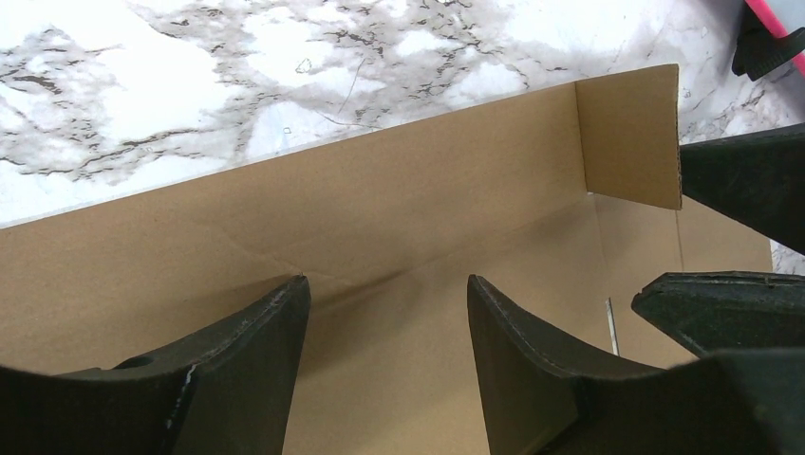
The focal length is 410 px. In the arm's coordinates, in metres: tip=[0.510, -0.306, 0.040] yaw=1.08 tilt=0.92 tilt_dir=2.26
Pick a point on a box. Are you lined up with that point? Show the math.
Box: at (431, 201)
Going straight down, the gripper lands at: (367, 277)
Offset right in the picture ≈ 0.029 m
Offset up in the picture ≈ 0.030 m
Picture right, in the arm's axes = (cos(yaw), sin(yaw)) = (cos(1.08), sin(1.08)) = (0.471, 0.882)
Picture up, in the arm's axes = (-sin(yaw), cos(yaw)) = (-0.882, 0.471)
Move = offset right · picture right + offset up · picture up = 0.029 · (0.471, 0.882) + 0.030 · (-0.882, 0.471) = (-0.013, 0.040) m
Goal = tip + move = (0.510, -0.306) + (-0.013, 0.040) = (0.497, -0.266) m
Distance to move = √((-0.013)² + 0.040²) = 0.042 m
Lined up (within 0.02 m)? 0.042 ≥ 0.02, so no
